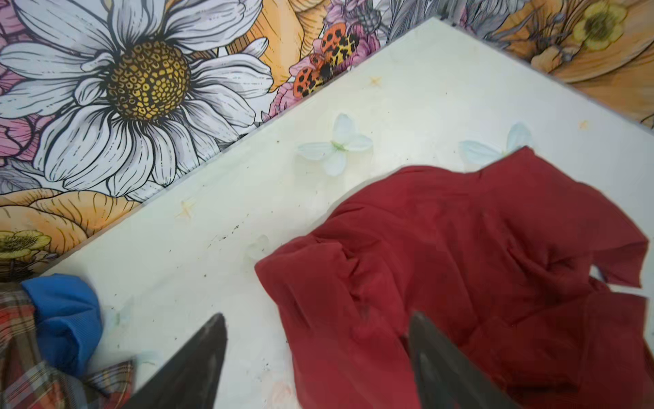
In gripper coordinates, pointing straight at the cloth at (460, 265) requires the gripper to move down.
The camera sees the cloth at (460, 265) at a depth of 10.7 in.
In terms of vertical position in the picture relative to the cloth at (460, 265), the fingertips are further down.
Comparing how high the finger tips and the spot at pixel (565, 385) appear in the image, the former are higher.
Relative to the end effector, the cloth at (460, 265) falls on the right.
